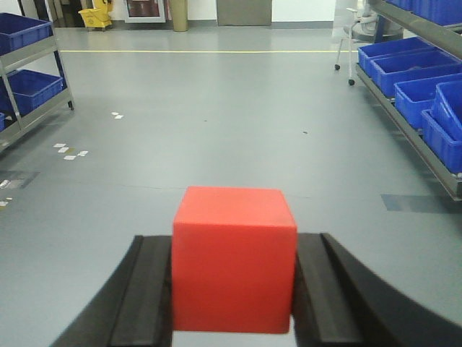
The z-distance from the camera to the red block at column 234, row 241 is 9.9 cm.
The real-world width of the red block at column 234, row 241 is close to 3.5 cm.
